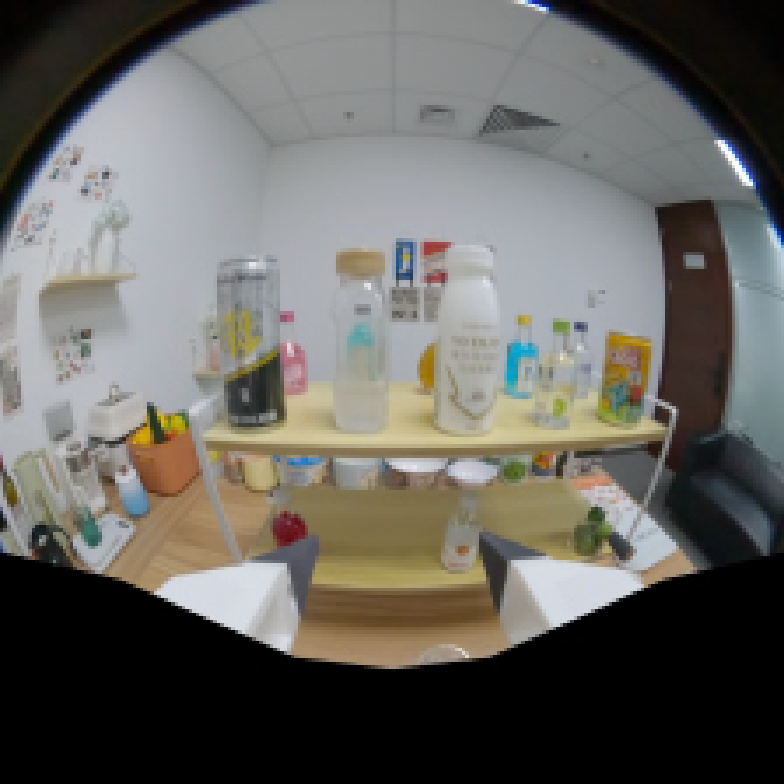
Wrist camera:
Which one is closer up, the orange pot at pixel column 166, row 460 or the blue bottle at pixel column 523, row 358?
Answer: The blue bottle.
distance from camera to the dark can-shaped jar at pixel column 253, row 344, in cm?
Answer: 22 cm.
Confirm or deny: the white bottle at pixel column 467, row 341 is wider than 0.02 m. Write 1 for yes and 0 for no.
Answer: 1
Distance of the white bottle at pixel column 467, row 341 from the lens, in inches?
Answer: 9 in.
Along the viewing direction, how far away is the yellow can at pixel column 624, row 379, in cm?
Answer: 23 cm.
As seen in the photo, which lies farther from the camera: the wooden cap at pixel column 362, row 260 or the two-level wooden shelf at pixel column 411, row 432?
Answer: The two-level wooden shelf.
